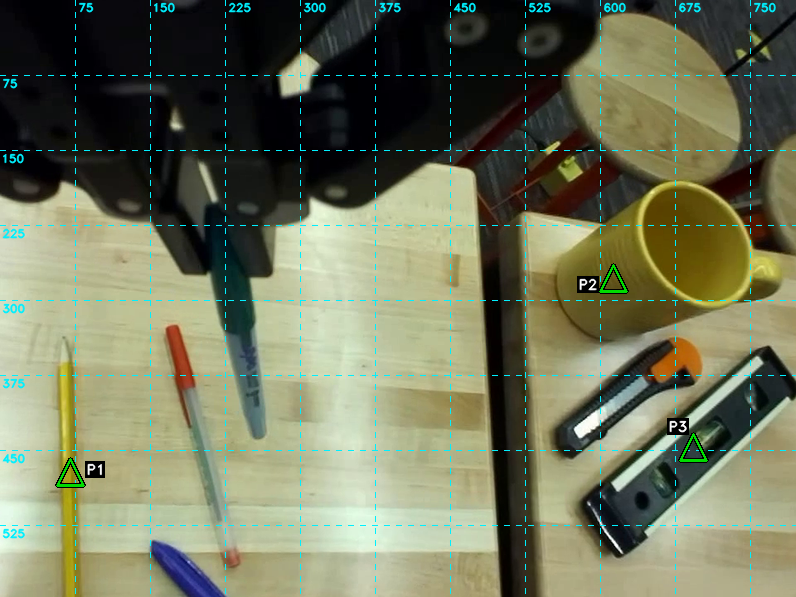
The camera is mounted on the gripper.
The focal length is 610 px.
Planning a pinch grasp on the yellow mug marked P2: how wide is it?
8.7 cm
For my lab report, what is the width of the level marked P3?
4.3 cm
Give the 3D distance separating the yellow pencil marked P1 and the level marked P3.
41.7 cm
